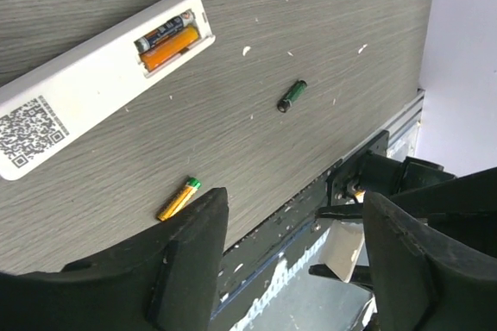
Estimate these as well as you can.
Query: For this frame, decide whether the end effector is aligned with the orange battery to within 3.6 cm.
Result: no
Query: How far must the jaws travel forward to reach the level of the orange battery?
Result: 12.4 cm
